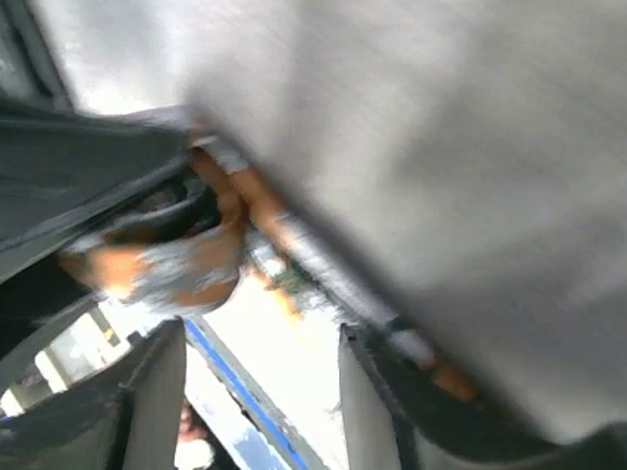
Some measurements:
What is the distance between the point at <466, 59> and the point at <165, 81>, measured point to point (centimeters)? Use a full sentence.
The distance separating the point at <466, 59> and the point at <165, 81> is roughly 12.1 centimetres.

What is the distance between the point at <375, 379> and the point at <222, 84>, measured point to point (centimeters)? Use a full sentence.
The distance separating the point at <375, 379> and the point at <222, 84> is roughly 8.6 centimetres.

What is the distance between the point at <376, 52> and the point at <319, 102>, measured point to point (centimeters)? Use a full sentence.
The distance separating the point at <376, 52> and the point at <319, 102> is roughly 2.4 centimetres.

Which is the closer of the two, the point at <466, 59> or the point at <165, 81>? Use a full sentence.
The point at <466, 59> and the point at <165, 81> differ in depth, and the closer of them is the point at <466, 59>.

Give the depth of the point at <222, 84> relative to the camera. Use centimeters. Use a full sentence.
In camera coordinates, the point at <222, 84> has a depth of 14.8 centimetres.

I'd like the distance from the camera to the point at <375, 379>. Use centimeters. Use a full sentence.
The camera sees the point at <375, 379> at a depth of 10.2 centimetres.

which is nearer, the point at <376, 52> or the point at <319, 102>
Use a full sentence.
The nearer to the camera, of the point at <376, 52> and the point at <319, 102>, is the point at <376, 52>.

